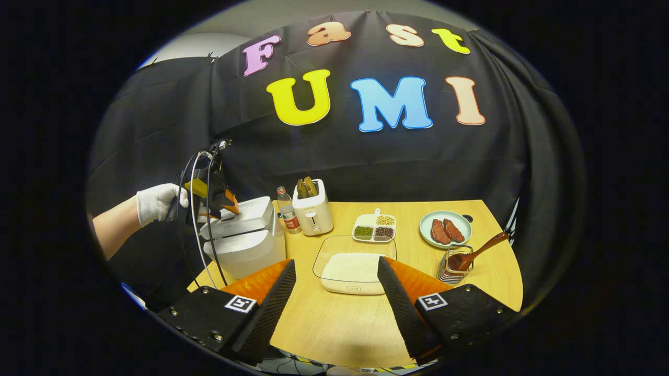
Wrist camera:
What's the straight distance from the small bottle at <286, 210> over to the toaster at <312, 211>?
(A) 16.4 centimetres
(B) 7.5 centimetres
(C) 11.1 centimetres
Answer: (C) 11.1 centimetres
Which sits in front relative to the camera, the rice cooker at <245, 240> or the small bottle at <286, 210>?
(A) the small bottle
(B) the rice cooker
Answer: (B) the rice cooker
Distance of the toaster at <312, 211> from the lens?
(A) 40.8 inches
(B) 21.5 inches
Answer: (B) 21.5 inches
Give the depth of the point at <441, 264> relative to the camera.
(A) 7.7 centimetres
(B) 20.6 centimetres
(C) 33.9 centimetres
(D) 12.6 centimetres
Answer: (C) 33.9 centimetres
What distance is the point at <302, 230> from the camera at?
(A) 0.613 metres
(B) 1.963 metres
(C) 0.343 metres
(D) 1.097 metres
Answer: (A) 0.613 metres
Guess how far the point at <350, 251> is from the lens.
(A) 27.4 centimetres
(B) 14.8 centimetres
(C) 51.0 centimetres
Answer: (C) 51.0 centimetres
